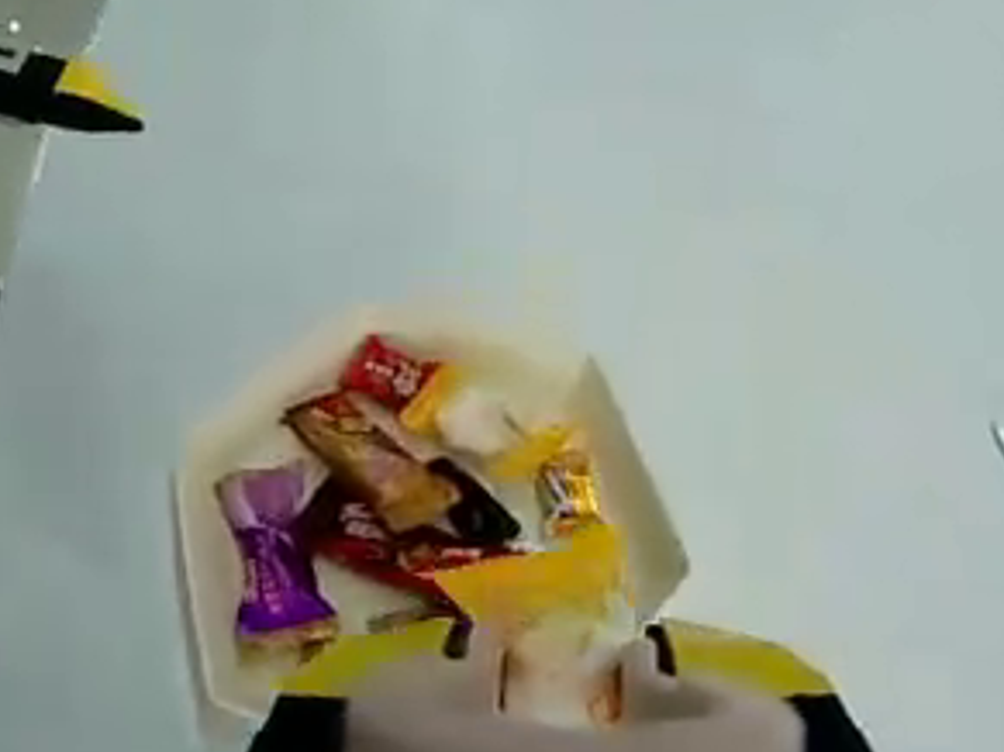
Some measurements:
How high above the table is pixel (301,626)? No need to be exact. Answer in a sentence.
Its height is 16 millimeters.
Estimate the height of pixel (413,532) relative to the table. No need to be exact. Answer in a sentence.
It's 26 millimeters up.
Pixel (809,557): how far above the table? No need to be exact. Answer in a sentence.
Its height is 0 millimeters.
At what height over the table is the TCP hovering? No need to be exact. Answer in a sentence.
I'd estimate 174 millimeters.
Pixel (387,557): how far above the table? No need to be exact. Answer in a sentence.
Its height is 23 millimeters.
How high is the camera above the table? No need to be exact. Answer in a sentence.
It's 306 millimeters up.
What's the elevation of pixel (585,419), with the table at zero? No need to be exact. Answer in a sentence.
Its height is 15 millimeters.
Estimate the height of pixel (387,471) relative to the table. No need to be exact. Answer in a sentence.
Its height is 28 millimeters.
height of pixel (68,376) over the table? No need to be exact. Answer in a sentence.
Its height is 0 millimeters.
